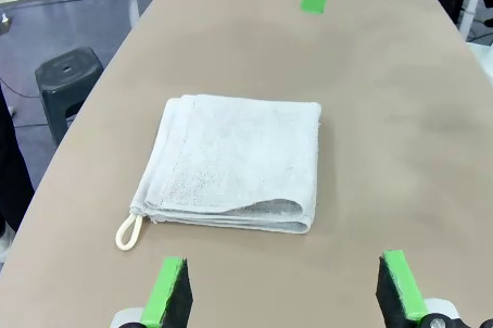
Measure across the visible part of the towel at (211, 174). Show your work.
True size ≈ 17.9 cm
Edges: (146, 171), (316, 181)
Apparent size = √((316 - 146)² + (181 - 171)²) = 170 px
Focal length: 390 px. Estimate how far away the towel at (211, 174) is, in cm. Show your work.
Depth = focal length × true size / apparent size = 390 × 17.9 / 170 = 41.1 cm
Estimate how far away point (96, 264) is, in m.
0.329
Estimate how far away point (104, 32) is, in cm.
245.1
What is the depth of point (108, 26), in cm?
249.5
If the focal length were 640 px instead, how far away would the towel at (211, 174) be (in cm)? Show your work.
Depth = focal length × true size / apparent size = 640 × 17.9 / 170 = 67.4 cm
